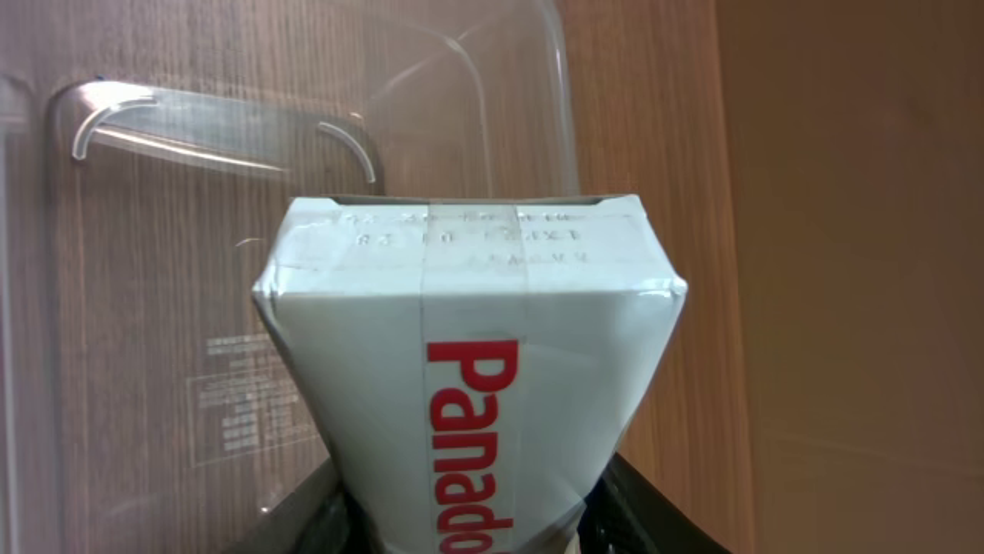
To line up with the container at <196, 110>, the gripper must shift left.
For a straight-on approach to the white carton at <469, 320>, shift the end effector 0.002 m to the left and 0.041 m up.
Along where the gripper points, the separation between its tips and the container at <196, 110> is 0.111 m.
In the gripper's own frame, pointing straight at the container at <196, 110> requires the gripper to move up.
